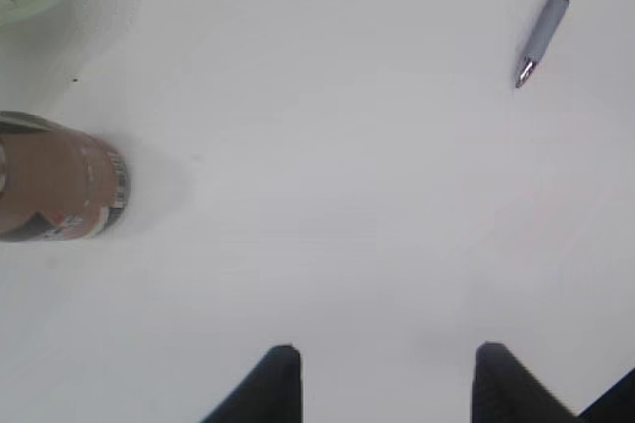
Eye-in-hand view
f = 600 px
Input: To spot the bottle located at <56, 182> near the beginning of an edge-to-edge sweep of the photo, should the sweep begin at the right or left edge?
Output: Left.
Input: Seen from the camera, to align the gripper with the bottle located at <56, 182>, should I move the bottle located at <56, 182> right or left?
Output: Right.
